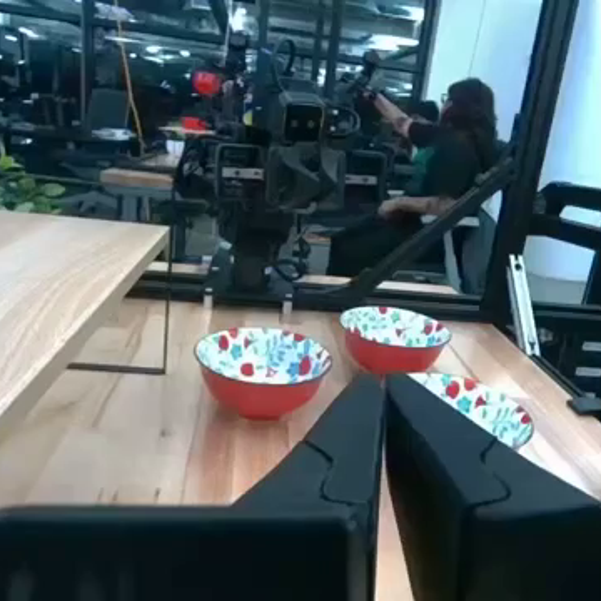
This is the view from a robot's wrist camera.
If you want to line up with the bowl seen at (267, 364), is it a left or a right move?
Should be left.
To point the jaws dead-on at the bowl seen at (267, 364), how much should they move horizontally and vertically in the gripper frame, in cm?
The gripper should go 7.8 cm left and 17.8 cm down.
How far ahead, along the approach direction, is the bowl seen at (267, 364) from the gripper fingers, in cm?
Close to 37.9 cm.
